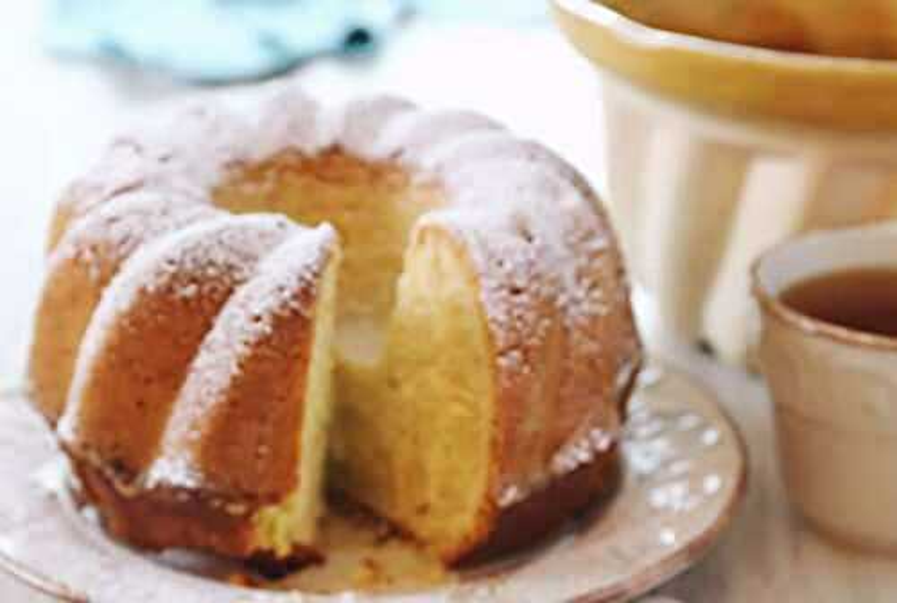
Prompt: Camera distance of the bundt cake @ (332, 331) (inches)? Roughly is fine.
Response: 38 in

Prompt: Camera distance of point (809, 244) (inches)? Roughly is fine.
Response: 39 in

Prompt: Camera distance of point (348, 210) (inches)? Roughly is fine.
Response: 40 in

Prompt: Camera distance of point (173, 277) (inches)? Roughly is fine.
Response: 36 in

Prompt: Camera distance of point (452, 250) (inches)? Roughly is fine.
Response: 37 in

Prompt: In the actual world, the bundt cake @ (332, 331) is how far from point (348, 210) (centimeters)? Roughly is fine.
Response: 8 cm

